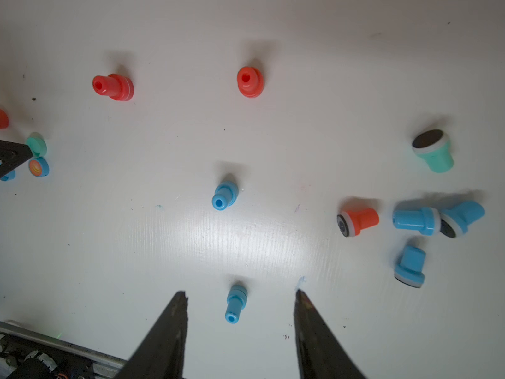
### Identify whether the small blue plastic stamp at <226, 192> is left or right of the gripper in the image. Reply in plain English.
Compared with the jaws, the small blue plastic stamp at <226, 192> is off to the left.

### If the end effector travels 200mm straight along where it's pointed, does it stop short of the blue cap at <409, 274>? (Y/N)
N

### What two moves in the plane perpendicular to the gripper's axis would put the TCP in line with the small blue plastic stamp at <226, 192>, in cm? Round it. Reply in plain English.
The in-plane displacement from the gripper axis to the small blue plastic stamp at <226, 192> amounts to 2cm to the left and 2cm down.

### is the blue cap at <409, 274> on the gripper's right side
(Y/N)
Y

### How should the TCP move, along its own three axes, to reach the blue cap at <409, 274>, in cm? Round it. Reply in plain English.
In the end effector's own frame, reaching the blue cap at <409, 274> takes a move of 17cm to the right, 9cm down and 10cm forward.

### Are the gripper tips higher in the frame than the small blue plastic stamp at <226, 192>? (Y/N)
N.

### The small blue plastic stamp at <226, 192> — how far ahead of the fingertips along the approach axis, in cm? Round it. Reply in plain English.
The approach-axis offset between the TCP and the small blue plastic stamp at <226, 192> is 14cm.

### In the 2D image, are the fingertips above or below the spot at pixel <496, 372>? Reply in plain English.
In the 2D image, the fingertips are above the spot at pixel <496, 372>.

